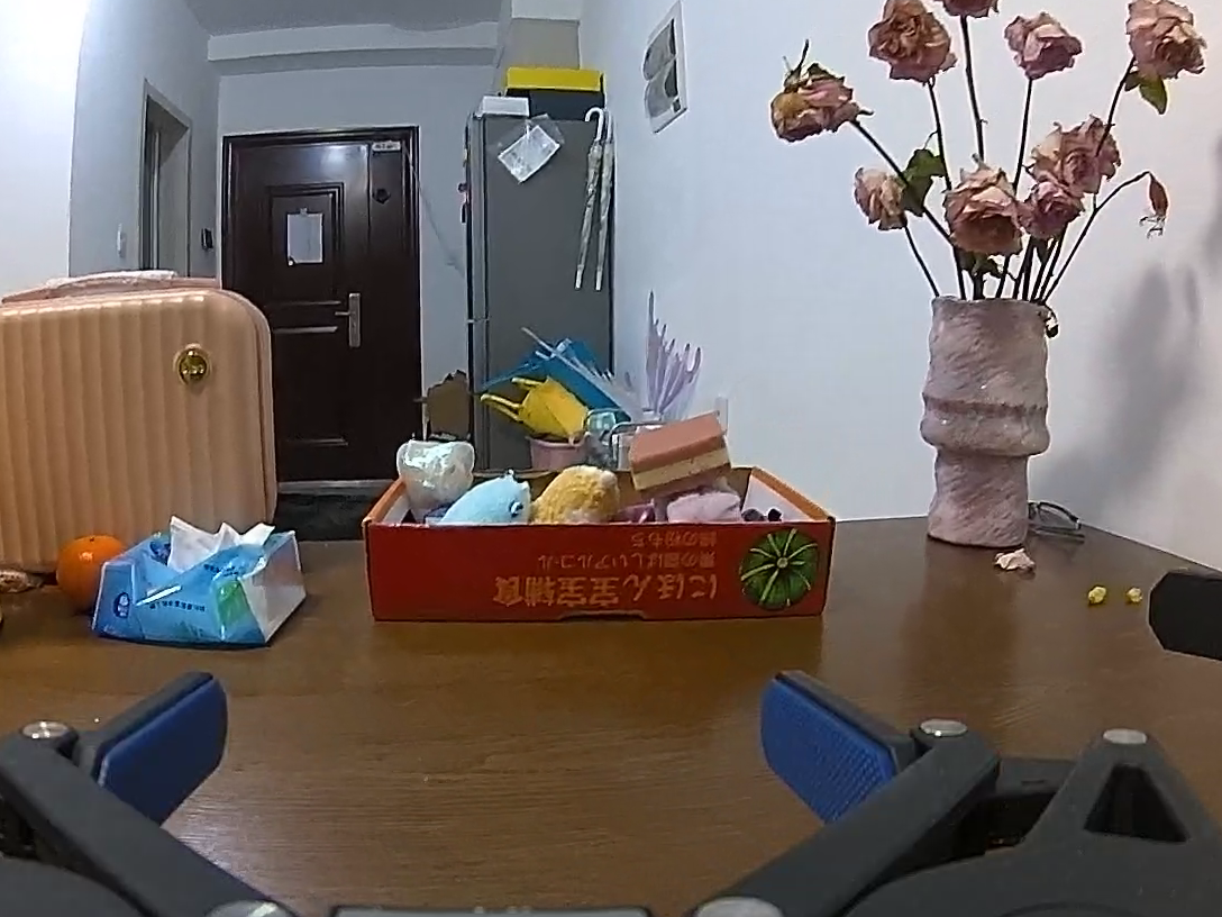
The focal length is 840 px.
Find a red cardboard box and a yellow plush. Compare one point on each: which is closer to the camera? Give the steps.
Red cardboard box: at (595, 581), depth ≈ 56.9 cm
Yellow plush: at (577, 496), depth ≈ 62.8 cm
Depths: 56.9 < 62.8
Closer to the camera: red cardboard box
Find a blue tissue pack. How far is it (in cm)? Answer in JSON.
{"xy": [203, 587], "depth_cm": 53.0}
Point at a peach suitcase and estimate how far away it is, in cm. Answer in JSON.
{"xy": [127, 419], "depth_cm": 63.0}
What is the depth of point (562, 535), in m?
0.56
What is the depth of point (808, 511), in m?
0.60
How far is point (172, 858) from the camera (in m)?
0.07
